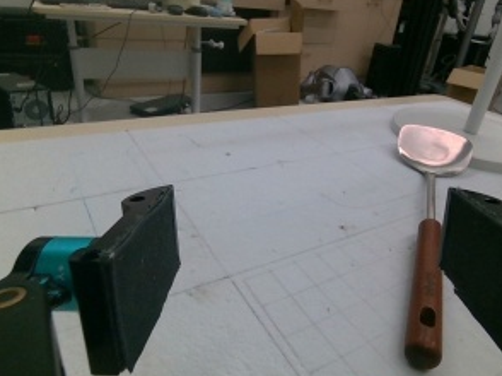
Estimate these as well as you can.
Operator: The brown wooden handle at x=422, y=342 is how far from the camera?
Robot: ~0.189 m.
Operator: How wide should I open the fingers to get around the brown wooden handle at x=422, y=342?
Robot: ~0.017 m.
